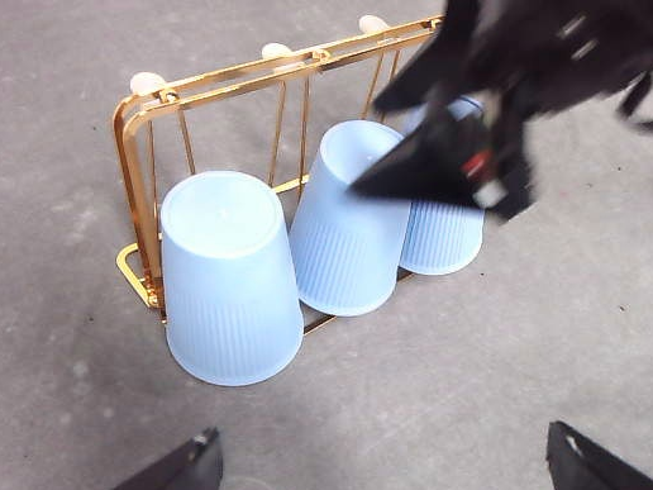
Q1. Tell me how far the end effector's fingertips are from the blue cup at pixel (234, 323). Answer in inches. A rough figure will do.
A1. 8 in.

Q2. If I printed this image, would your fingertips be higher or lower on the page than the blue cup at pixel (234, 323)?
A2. Lower.

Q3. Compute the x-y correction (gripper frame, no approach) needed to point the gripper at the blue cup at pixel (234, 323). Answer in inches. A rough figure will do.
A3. Left by 3 in / down by 2 in.

